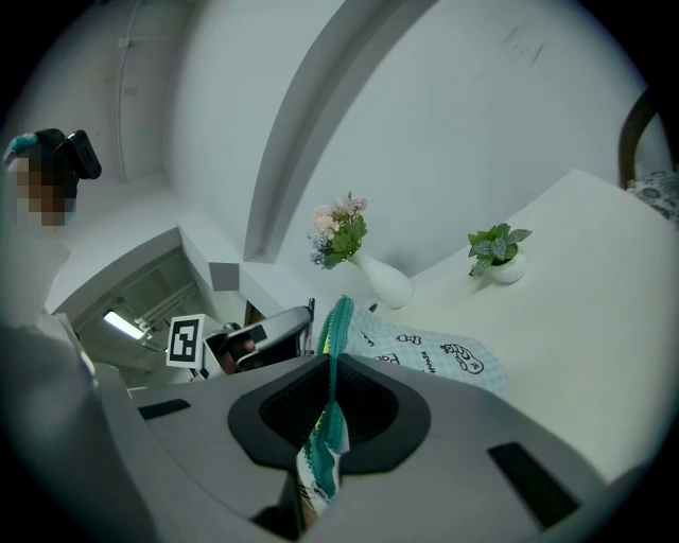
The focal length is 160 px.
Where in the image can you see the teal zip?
[338,323]

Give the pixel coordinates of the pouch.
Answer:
[424, 355]

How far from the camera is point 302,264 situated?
92.8cm

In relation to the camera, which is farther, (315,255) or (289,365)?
(315,255)

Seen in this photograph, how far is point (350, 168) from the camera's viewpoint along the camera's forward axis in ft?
1.750

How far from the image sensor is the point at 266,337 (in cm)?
16.5

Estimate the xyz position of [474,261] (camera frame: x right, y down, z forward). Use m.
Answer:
(0.300, -0.029, 0.279)

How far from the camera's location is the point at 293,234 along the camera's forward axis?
84.0 cm

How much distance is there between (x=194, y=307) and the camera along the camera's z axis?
3.040 meters

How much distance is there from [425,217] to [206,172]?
46.14 inches

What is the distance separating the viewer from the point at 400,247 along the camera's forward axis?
2.010 feet

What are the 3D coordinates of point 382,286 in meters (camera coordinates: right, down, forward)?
(0.129, 0.033, 0.423)

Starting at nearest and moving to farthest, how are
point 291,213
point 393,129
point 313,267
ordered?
point 393,129, point 291,213, point 313,267

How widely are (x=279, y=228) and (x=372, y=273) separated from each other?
655mm

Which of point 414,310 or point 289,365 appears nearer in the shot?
point 289,365

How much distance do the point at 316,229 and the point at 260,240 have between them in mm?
745

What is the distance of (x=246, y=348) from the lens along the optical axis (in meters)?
0.162

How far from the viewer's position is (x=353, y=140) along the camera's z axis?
0.472 m

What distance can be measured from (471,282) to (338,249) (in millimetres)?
301
